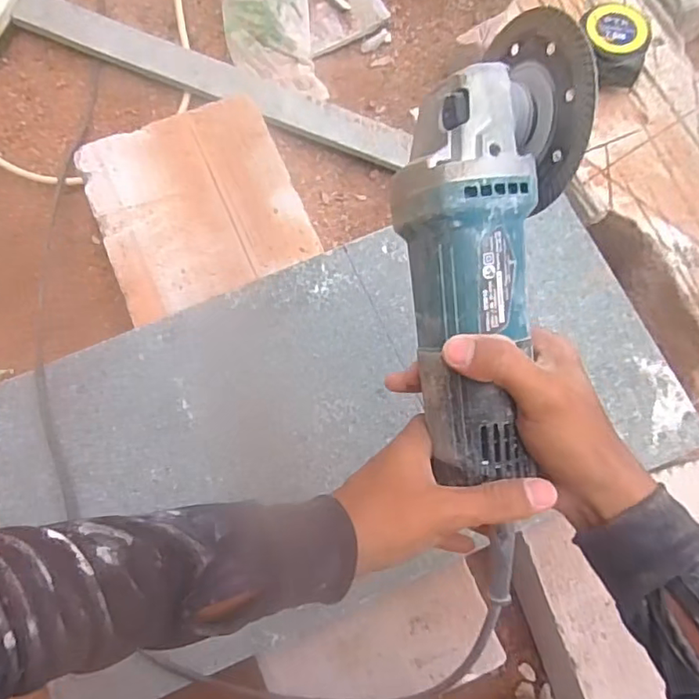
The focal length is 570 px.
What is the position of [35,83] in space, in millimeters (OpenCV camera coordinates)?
(-382, -319, 681)

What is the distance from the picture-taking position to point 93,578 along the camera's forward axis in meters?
0.212

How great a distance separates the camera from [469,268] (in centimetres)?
30.7

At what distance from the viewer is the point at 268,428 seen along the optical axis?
497 millimetres

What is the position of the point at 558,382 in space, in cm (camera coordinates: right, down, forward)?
(10.4, 1.9, 30.1)

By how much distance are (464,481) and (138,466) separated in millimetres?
294

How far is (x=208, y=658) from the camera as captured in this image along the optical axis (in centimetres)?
43.8

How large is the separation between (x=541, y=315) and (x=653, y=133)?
0.236 m

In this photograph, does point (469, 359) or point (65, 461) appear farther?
point (65, 461)

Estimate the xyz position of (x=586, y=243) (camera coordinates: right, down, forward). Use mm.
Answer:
(223, -97, 582)

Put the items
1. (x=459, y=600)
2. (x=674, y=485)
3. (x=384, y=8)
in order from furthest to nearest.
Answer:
1. (x=384, y=8)
2. (x=674, y=485)
3. (x=459, y=600)

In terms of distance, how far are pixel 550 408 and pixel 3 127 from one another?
27.30 inches

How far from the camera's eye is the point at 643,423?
1.749 ft

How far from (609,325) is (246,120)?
0.409 m

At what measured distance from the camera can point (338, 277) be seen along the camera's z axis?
548 mm

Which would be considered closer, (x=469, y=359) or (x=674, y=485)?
(x=469, y=359)

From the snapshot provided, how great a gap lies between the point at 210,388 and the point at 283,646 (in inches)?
9.05

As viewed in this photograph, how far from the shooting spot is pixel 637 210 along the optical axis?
0.597 m

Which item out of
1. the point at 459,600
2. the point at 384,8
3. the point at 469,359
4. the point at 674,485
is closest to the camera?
the point at 469,359

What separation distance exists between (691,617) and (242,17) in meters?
0.769

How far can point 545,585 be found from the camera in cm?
49.7

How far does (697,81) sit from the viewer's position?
2.169ft

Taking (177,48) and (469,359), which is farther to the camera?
(177,48)
